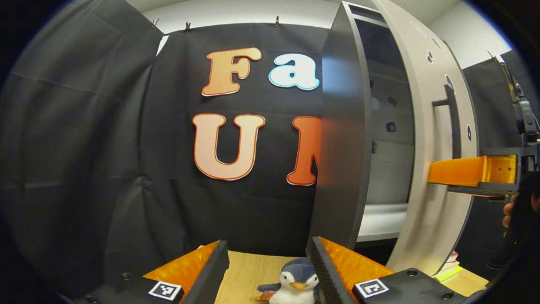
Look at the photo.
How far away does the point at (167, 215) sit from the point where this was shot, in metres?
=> 0.759m
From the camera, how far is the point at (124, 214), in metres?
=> 0.620m
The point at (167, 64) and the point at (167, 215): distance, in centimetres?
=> 89.5cm
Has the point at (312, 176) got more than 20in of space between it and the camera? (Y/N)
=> Y
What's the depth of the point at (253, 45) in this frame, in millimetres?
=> 810mm
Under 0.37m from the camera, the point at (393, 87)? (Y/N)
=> N
